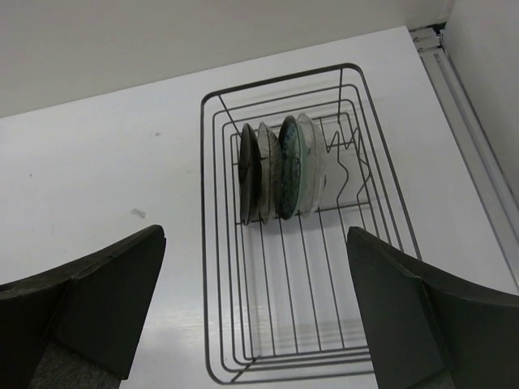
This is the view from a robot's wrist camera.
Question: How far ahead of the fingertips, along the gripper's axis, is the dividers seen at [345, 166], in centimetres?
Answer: 29.0

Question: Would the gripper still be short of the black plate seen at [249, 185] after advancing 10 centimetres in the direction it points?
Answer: yep

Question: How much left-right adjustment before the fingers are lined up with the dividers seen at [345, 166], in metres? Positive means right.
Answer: +0.132

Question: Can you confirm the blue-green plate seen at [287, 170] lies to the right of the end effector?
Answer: yep

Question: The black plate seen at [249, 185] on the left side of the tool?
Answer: yep

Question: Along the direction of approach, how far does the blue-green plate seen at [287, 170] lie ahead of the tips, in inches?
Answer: 8.3

